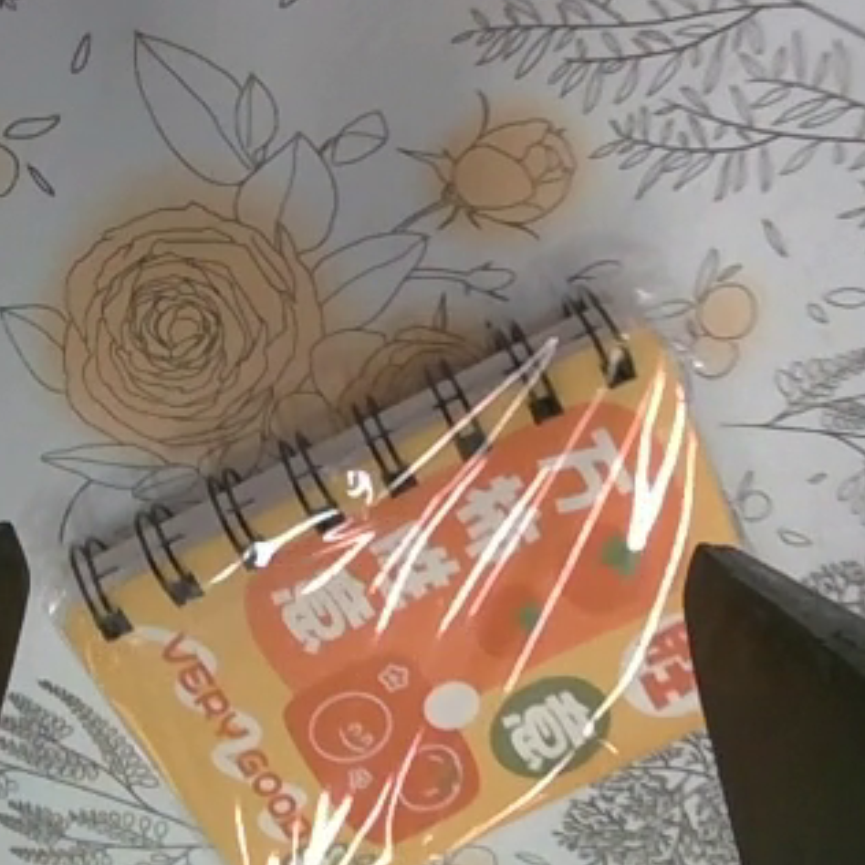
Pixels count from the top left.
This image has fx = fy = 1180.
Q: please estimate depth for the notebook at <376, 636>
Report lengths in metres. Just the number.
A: 0.196
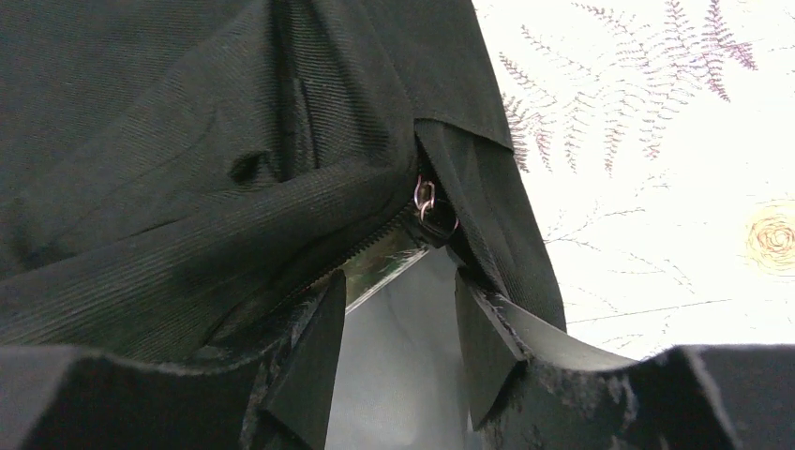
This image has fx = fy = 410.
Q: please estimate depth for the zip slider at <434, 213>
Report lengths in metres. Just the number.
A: 0.135
